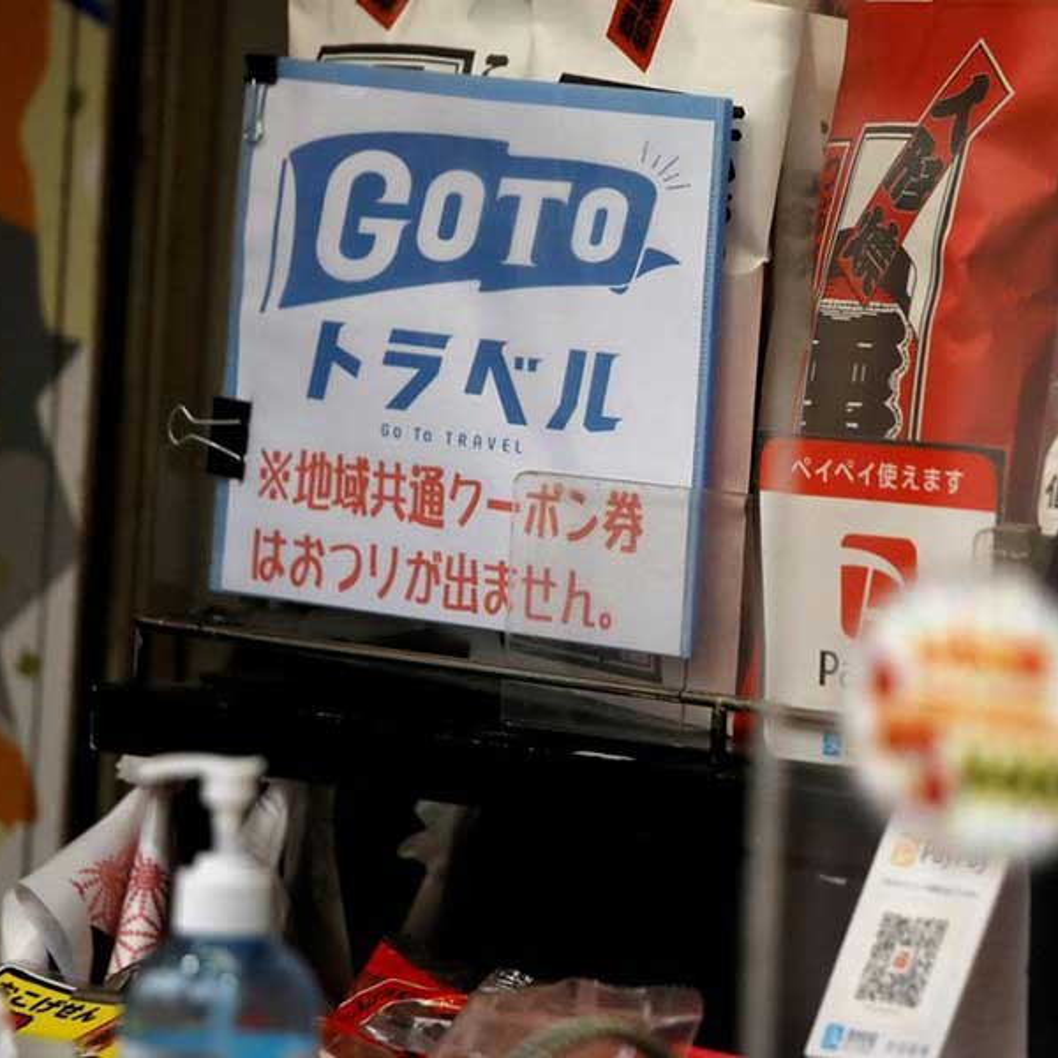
depth of the pump dispenser nozzle:
1.097 m
